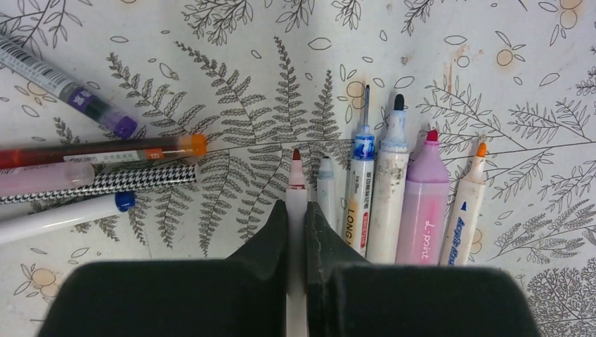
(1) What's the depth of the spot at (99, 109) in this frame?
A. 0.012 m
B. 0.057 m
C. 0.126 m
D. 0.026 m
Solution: C.
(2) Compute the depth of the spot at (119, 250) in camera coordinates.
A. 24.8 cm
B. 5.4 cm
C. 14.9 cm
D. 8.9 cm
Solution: C.
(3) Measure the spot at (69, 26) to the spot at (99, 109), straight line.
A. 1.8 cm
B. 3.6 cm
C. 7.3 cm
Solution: B.
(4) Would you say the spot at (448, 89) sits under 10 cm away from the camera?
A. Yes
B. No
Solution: B.
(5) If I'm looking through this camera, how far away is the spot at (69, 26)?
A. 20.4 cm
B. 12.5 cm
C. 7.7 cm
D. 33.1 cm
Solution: B.
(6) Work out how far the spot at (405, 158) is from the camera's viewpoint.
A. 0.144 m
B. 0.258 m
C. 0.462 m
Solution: A.
